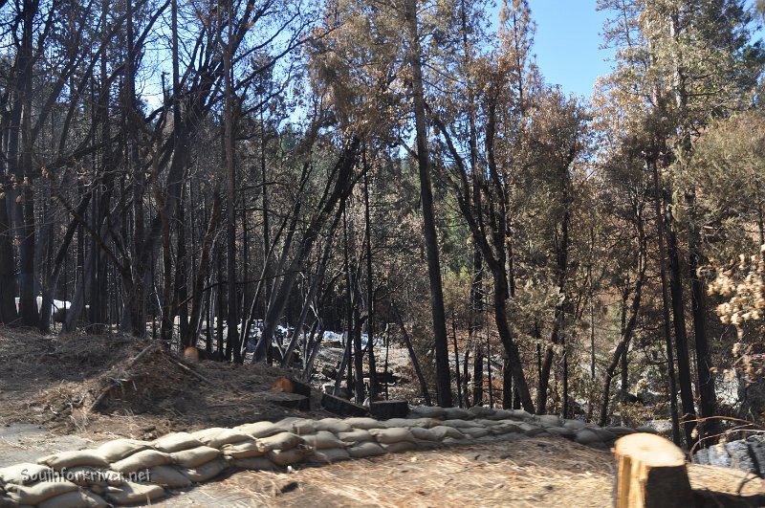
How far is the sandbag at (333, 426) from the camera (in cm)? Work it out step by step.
Edges: (315, 425), (351, 427)
Real span ≈ 34.5 cm
Span in pixels = √((351 − 315)² + (427 − 425)²) = 36 px
Focal length ≈ 680 px
Distance from the camera = focal length × real span ÷ span in pixels = 680 × 34.5 ÷ 36 = 651.7 cm
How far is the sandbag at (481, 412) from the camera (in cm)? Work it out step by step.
Edges: (468, 411), (495, 411)
Real span ≈ 34.6 cm
Span in pixels = 495 − 468 = 27 px
Distance from the camera = focal length × real span ÷ span in pixels = 680 × 34.6 ÷ 27 = 871.4 cm
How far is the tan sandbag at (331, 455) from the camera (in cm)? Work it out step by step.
Edges: (308, 457), (349, 454)
Real span ≈ 36.8 cm
Span in pixels = √((349 − 308)² + (457 − 454)²) = 41 px
Distance from the camera = focal length × real span ÷ span in pixels = 680 × 36.8 ÷ 41 = 610.3 cm
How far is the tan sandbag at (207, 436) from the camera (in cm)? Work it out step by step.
Edges: (193, 437), (226, 429)
Real span ≈ 29.6 cm
Span in pixels = √((226 − 193)² + (437 − 429)²) = 34 px
Distance from the camera = focal length × real span ÷ span in pixels = 680 × 29.6 ÷ 34 = 592.0 cm
